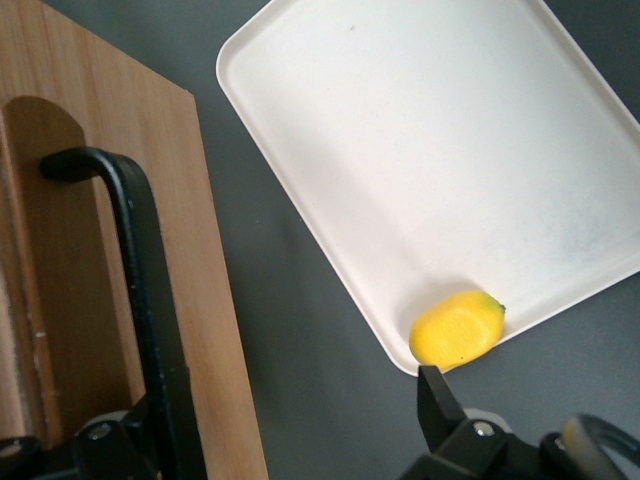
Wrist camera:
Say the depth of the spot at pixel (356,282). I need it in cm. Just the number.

37.3

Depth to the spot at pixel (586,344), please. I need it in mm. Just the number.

323

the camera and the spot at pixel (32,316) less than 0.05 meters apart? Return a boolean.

False

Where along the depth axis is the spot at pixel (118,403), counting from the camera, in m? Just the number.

0.138

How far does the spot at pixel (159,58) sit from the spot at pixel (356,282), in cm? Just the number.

33.0

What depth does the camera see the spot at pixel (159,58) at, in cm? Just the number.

42.7

